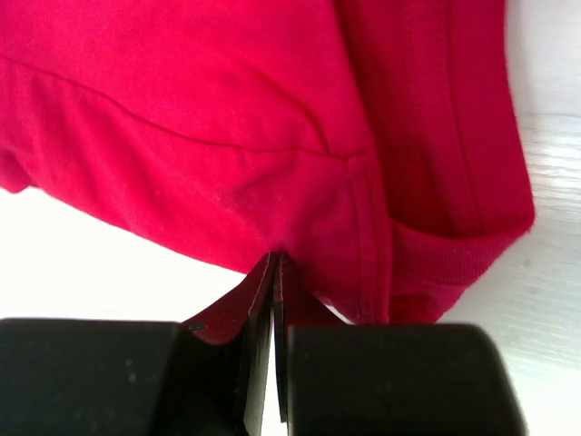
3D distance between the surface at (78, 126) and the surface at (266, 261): 11 centimetres
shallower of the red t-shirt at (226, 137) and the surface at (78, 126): the red t-shirt at (226, 137)
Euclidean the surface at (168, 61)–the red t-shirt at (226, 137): 4 centimetres
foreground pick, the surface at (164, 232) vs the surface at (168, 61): the surface at (168, 61)
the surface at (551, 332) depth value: 11 centimetres
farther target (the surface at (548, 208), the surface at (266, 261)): the surface at (266, 261)
